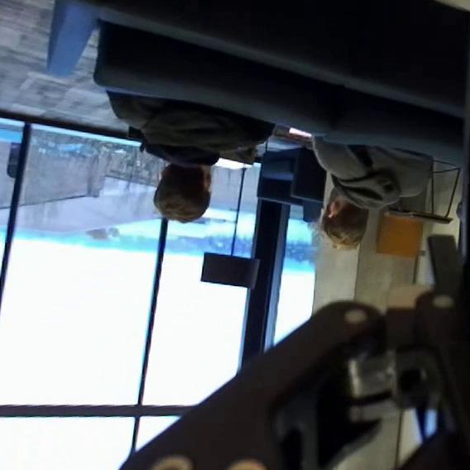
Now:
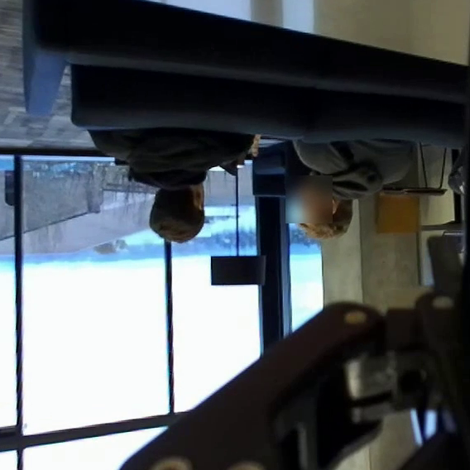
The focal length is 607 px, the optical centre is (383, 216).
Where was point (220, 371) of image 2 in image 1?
[195, 372]
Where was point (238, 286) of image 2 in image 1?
[227, 286]
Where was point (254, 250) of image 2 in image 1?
[248, 254]
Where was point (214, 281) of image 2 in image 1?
[204, 278]
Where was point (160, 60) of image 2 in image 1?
[193, 30]
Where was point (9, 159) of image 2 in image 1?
[19, 126]
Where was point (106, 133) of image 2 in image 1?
[126, 98]
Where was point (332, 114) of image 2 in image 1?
[357, 115]
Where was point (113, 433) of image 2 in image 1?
[77, 419]
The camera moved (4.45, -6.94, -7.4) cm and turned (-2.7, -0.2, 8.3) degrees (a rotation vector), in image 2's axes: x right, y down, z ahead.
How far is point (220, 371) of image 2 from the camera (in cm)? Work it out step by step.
In image 1: (195, 372)
Lens distortion: small
Corrected for the turn = (195, 372) rotated by (2.7, 0.2, -8.3) degrees = (222, 367)
Parallax in y = 367 - 371 = -4 px, too small to triangulate
Depth ≈ 630.3 cm
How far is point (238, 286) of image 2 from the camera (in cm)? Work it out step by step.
In image 1: (227, 286)
Lens distortion: small
Corrected for the turn = (227, 286) rotated by (2.7, 0.2, -8.3) degrees = (240, 279)
Parallax in y = 279 - 286 = -7 px, too small to triangulate
Depth ≈ 644.8 cm
